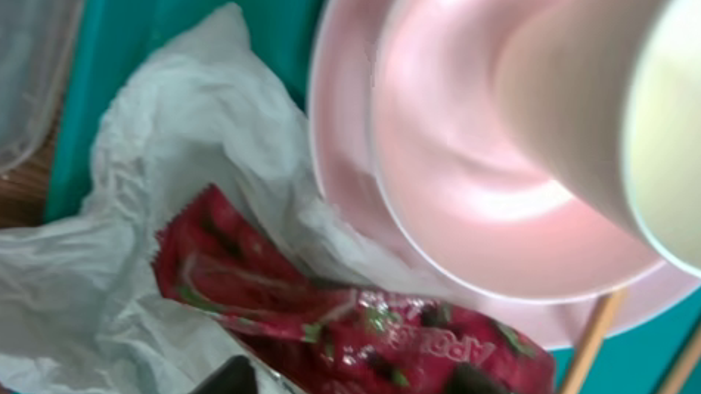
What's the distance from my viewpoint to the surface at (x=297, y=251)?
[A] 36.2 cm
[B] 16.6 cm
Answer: B
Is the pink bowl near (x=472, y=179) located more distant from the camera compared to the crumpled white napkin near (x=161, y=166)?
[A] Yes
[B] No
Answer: A
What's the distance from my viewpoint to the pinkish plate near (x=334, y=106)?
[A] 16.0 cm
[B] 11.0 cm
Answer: A
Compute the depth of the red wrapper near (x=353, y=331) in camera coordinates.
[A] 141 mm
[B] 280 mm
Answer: A
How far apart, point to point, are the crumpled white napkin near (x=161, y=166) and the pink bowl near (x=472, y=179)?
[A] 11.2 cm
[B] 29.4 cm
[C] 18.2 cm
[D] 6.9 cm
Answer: A
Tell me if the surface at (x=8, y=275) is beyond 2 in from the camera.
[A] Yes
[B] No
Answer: A
